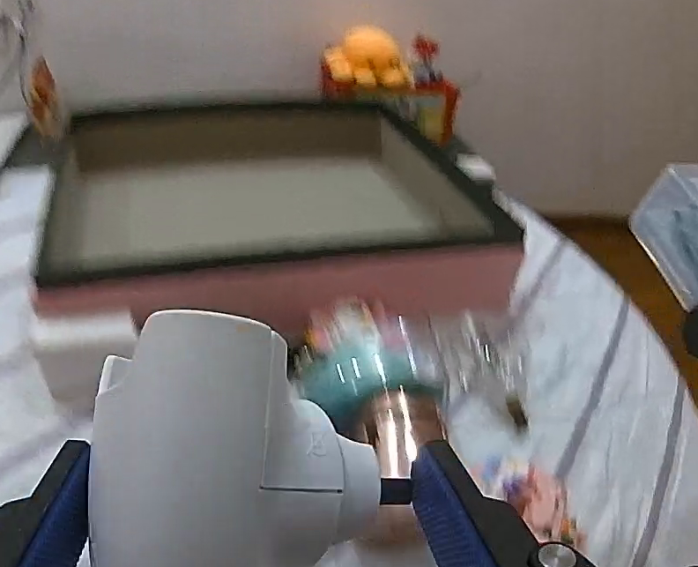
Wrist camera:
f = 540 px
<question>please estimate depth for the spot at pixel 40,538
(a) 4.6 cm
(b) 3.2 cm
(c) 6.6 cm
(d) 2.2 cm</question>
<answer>(c) 6.6 cm</answer>
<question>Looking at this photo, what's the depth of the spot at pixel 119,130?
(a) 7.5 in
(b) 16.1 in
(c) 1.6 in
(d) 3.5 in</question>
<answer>(b) 16.1 in</answer>
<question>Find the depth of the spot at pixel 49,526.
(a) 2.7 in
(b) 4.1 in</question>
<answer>(a) 2.7 in</answer>
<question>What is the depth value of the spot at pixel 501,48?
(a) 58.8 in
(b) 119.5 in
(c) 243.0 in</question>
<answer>(a) 58.8 in</answer>
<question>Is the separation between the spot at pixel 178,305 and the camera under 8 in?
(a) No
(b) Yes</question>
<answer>(a) No</answer>
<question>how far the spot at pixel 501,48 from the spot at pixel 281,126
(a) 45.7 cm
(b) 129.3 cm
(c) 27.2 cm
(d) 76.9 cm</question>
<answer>(b) 129.3 cm</answer>
